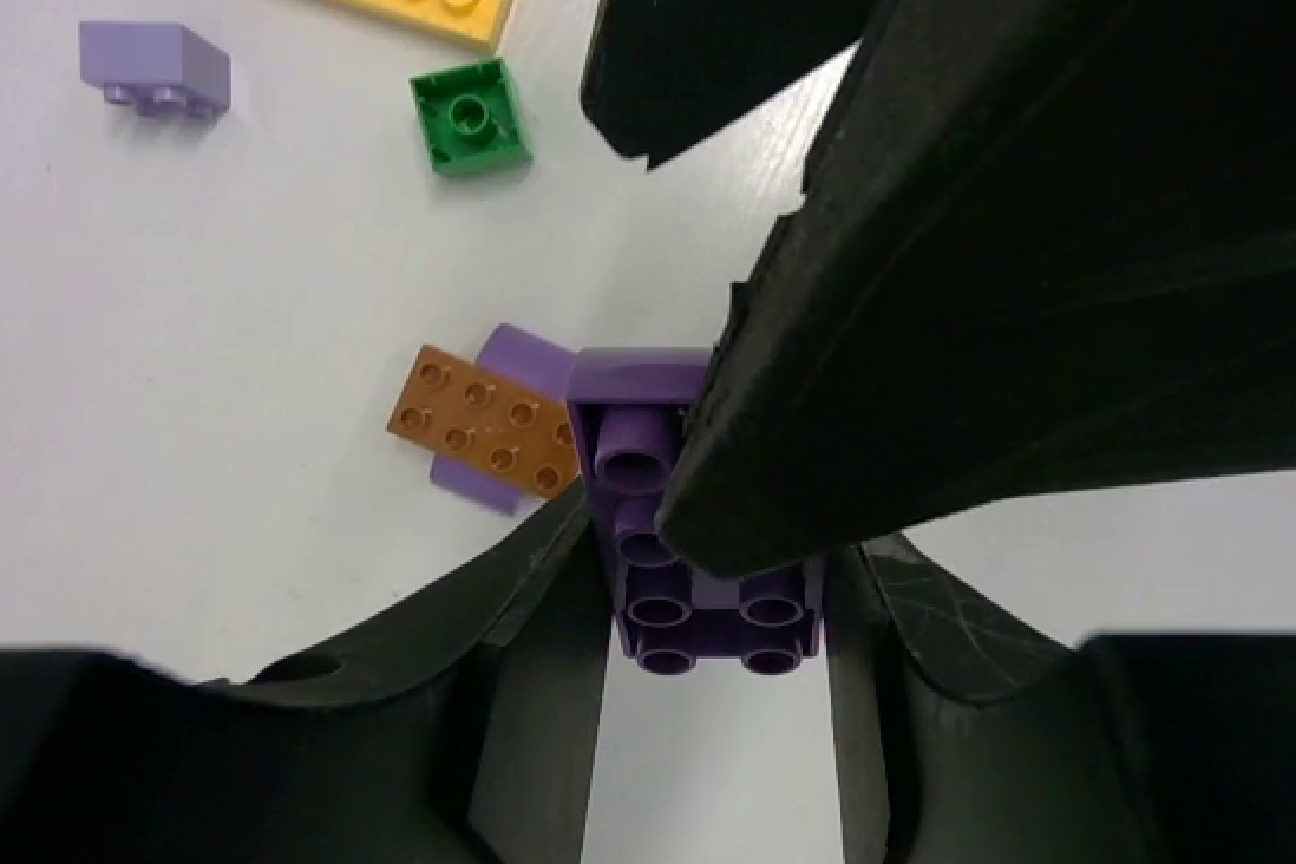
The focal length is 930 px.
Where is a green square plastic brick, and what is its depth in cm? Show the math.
Location: (470, 123)
Endpoints: (422, 131), (516, 107)
Apparent size = √((516 - 422)² + (131 - 107)²) = 97 px
Actual size ≈ 3.2 cm
Depth = focal length · actual size / apparent size = 930 · 3.2 / 97 = 30.7 cm
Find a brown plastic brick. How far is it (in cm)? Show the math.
Location: (459, 409)
Endpoints: (474, 466), (511, 382)
Apparent size = √((511 - 474)² + (466 - 382)²) = 92 px
Actual size ≈ 3.0 cm
Depth = focal length · actual size / apparent size = 930 · 3.0 / 92 = 30.3 cm
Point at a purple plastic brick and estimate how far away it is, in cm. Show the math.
Location: (156, 67)
Endpoints: (153, 114), (157, 24)
Apparent size = √((157 - 153)² + (114 - 24)²) = 90 px
Actual size ≈ 3.0 cm
Depth = focal length · actual size / apparent size = 930 · 3.0 / 90 = 31.0 cm
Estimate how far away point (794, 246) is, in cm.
6.1
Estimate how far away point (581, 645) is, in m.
0.120
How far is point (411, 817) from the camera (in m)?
0.063
